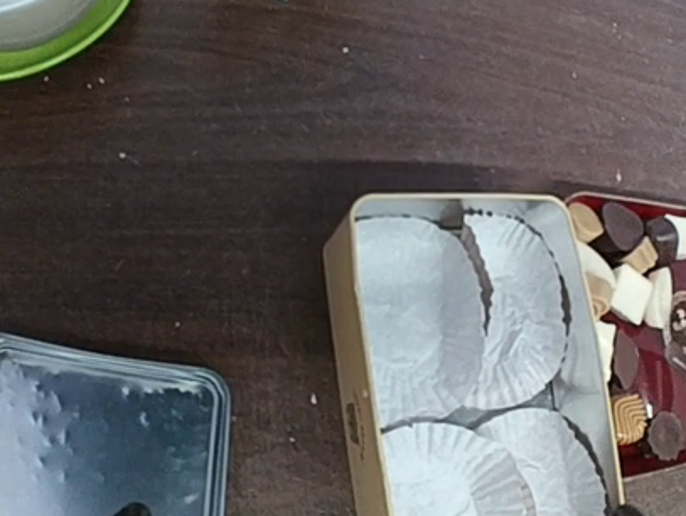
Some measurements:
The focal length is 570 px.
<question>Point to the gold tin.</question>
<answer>[346, 385]</answer>
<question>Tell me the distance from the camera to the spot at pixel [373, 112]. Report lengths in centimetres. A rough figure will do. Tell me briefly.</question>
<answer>Looks like 31 centimetres.</answer>
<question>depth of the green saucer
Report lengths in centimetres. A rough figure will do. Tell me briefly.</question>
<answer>Estimated at 25 centimetres.</answer>
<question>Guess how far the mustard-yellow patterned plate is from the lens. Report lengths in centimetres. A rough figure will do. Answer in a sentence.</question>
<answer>I can't find the mustard-yellow patterned plate in this picture.</answer>
